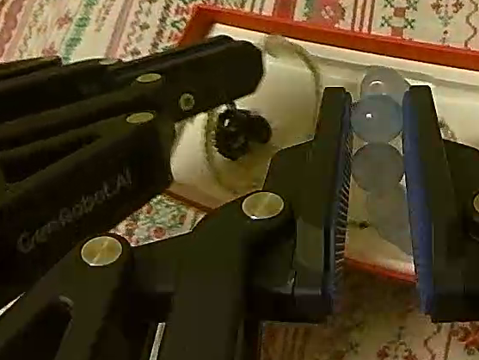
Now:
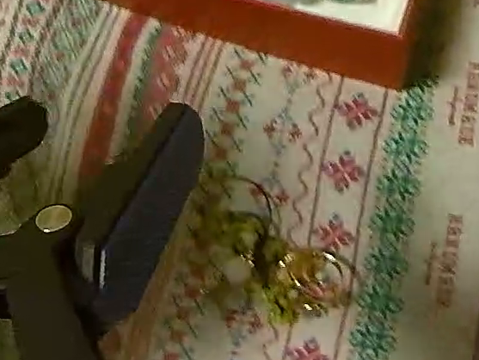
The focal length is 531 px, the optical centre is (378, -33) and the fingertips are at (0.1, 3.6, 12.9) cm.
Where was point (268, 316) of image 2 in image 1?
out of view
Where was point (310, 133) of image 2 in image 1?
[425, 359]
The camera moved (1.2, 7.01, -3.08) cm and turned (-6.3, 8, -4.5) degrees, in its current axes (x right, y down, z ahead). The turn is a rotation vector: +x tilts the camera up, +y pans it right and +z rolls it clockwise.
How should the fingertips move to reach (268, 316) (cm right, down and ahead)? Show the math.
Match in image 1: out of view, so can't triangulate
Estimated depth ≈ 18.4 cm
Right of the camera ≈ -4.6 cm
Down from the camera ≈ 14.6 cm
Offset = (right, down, depth) - fingertips = (-4.6, 14.6, 18.4) - (0.1, 3.6, 12.9) = (-4.7, 11.0, 5.5) cm
If I closed now, would that point be between the fingertips? no
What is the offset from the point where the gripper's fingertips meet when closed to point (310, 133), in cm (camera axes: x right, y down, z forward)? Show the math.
Match in image 1: (425, 359)
Lens distortion: too large to triangulate
Estimated depth ≈ 22.6 cm
Right of the camera ≈ -3.0 cm
Down from the camera ≈ 7.4 cm
Offset = (right, down, depth) - fingertips = (-3.0, 7.4, 22.6) - (0.1, 3.6, 12.9) = (-3.1, 3.8, 9.7) cm
If I closed now, would that point be between the fingertips? no
